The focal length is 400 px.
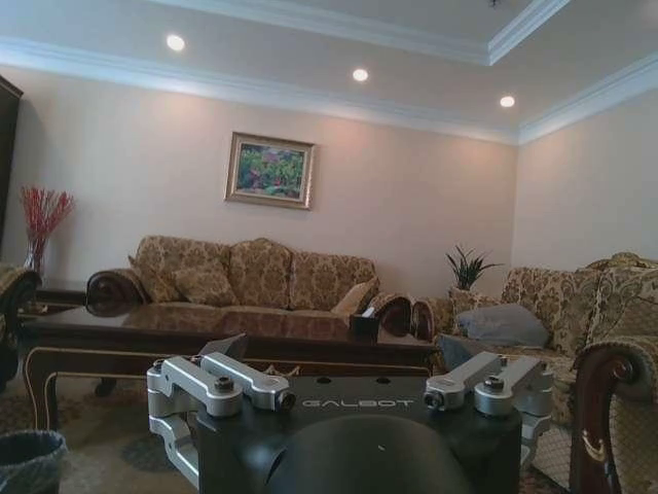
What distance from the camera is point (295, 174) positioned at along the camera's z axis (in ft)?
12.840

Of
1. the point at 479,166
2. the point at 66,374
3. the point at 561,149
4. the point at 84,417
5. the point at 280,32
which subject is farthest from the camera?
the point at 479,166

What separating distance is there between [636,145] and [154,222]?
13.119ft

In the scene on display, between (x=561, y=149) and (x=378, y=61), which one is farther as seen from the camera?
(x=561, y=149)

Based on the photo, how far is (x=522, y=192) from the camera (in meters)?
4.251

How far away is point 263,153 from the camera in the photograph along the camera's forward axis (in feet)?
12.658

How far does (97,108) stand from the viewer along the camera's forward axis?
11.847 feet

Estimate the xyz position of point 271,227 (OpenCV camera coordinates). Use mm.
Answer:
(-501, -213, 3868)

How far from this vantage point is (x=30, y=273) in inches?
88.70

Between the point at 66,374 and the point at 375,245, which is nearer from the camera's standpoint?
the point at 66,374

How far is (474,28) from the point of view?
294.0 cm

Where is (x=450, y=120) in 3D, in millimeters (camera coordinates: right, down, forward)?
(1339, -1369, 4247)

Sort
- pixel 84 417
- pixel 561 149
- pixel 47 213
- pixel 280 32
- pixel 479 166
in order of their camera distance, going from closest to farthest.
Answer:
pixel 84 417, pixel 280 32, pixel 47 213, pixel 561 149, pixel 479 166

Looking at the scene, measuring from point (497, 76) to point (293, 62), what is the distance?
1731 millimetres

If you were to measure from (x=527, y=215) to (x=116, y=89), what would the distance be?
13.722ft

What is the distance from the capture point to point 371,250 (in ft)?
13.256

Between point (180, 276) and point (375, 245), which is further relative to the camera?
point (375, 245)

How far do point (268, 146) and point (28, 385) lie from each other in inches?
111.67

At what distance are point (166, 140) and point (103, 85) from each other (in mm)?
729

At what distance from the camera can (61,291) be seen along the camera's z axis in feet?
8.885

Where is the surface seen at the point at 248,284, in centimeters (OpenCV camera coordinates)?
(-65.4, 29.5, 347.0)

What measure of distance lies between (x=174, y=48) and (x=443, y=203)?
2918mm

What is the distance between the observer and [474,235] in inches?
167.48
